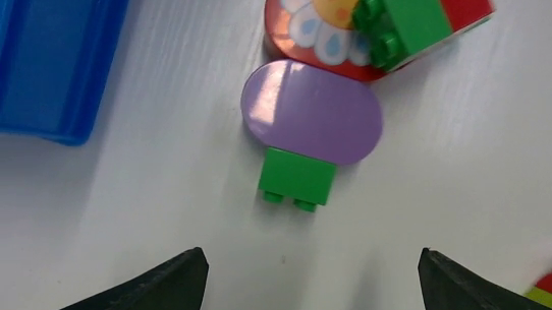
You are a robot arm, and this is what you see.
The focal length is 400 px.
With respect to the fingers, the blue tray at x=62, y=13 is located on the left.
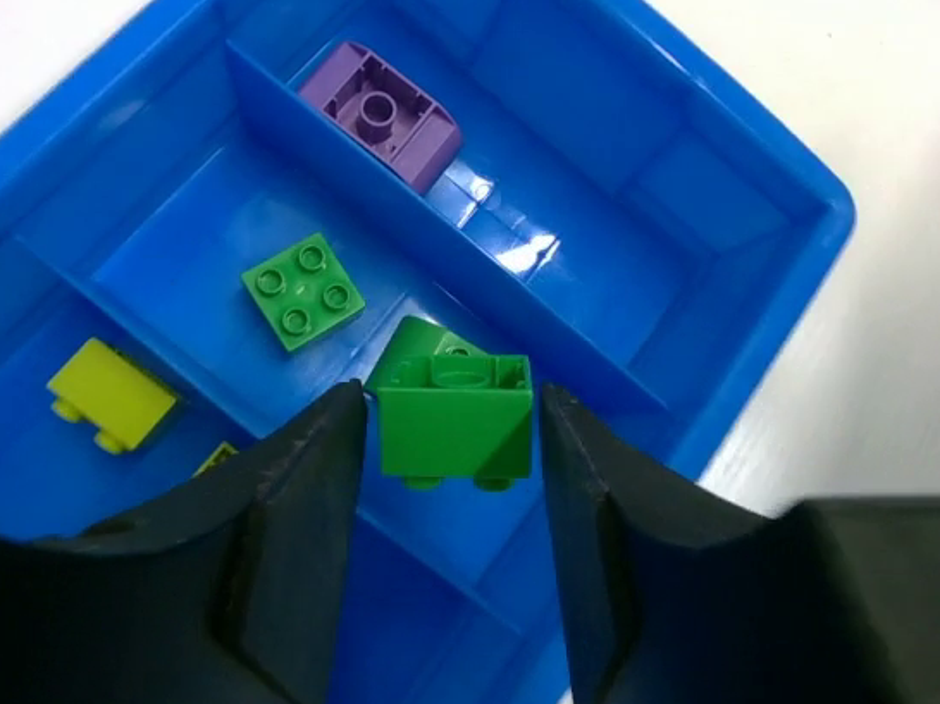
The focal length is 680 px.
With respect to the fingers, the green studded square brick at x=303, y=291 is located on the left.
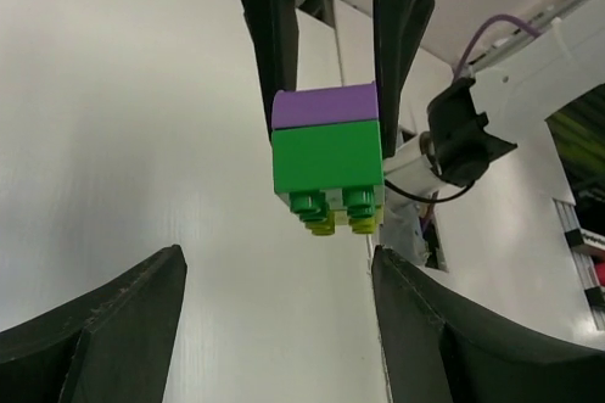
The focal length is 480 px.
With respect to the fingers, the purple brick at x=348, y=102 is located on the right.
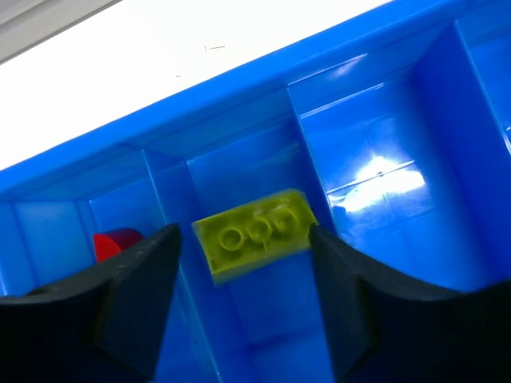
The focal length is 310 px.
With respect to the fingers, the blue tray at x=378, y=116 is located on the right.
